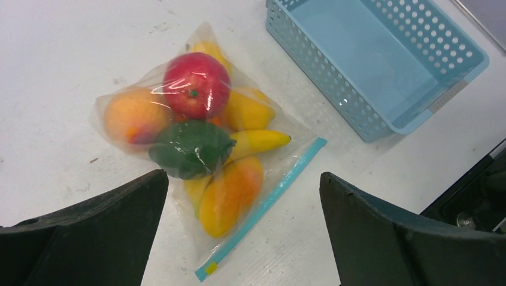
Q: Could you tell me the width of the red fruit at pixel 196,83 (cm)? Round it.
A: About 7 cm
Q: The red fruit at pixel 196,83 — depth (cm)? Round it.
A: About 27 cm
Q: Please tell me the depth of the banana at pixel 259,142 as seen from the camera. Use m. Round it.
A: About 0.34 m
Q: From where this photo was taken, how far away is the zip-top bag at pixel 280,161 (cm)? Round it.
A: About 40 cm
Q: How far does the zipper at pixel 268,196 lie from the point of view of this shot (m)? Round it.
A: About 0.36 m
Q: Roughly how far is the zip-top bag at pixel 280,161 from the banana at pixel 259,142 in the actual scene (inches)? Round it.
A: About 3 in
